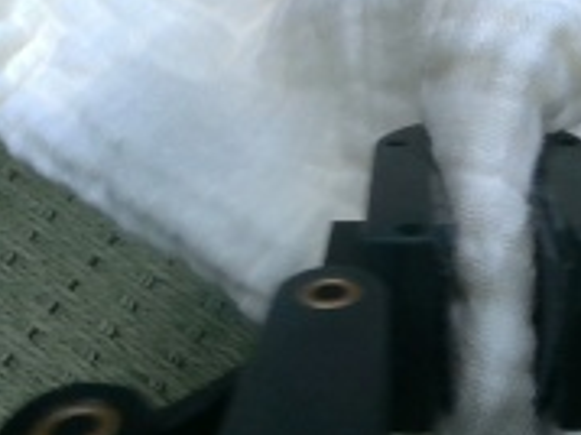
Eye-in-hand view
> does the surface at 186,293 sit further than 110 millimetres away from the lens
Yes
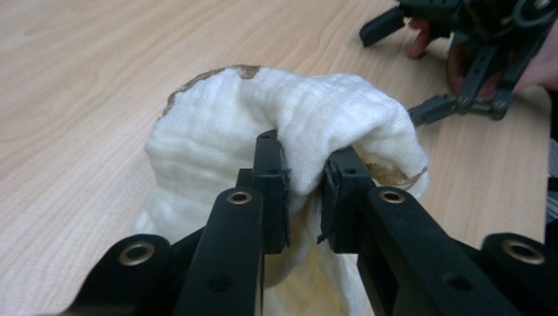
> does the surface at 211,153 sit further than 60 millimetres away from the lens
Yes
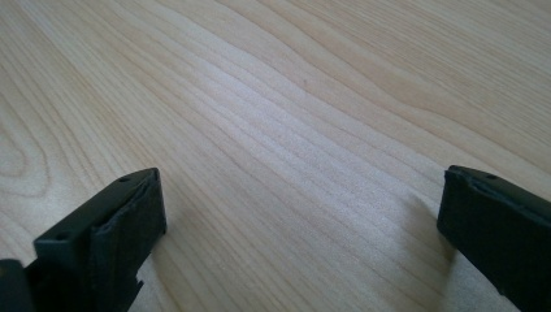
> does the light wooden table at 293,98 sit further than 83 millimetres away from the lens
Yes
